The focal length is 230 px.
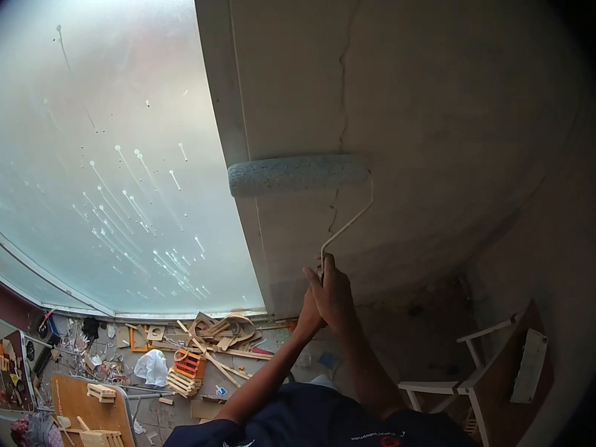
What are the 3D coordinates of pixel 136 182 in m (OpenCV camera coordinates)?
(-0.364, -0.095, 0.418)

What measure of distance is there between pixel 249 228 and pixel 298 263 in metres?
0.211

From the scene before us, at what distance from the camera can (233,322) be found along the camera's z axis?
134.8 cm

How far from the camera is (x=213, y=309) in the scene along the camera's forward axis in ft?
4.450

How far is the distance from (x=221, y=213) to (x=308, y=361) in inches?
47.21

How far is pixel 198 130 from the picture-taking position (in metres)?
0.362

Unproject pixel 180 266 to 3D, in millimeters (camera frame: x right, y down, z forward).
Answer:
(-439, 163, 770)

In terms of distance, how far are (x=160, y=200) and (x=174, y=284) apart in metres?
0.597

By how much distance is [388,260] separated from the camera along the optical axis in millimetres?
924

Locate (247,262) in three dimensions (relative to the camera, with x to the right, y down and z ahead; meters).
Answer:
(-0.187, 0.143, 0.822)

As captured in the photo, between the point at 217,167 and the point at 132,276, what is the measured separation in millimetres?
754

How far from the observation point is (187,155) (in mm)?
400

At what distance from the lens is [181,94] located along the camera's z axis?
0.961ft

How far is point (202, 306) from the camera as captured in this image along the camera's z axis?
1.288 meters

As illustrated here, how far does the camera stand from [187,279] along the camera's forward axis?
34.53 inches

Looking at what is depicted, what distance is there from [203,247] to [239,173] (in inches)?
17.85

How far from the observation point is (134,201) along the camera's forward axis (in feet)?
1.511
